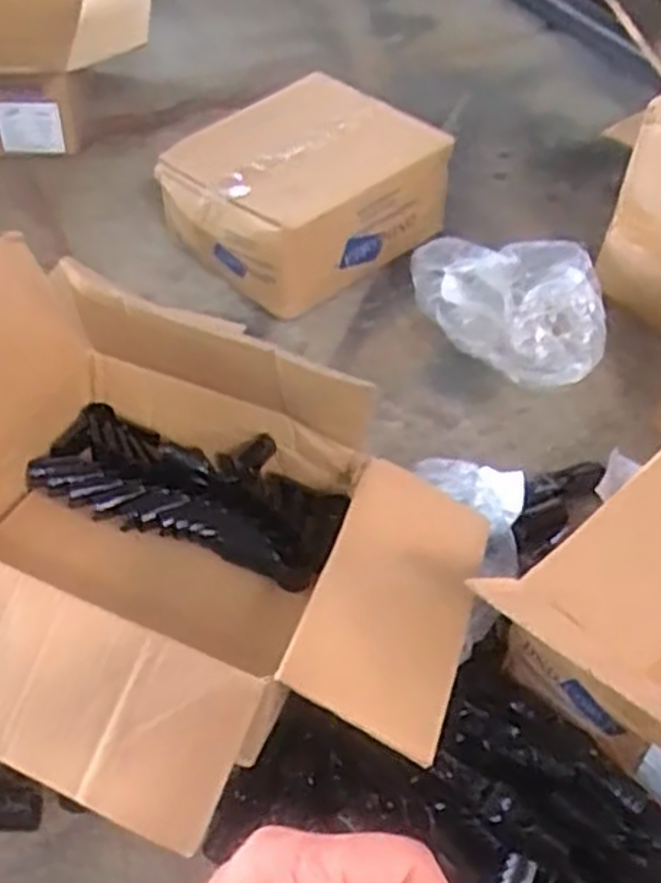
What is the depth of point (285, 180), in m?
1.125
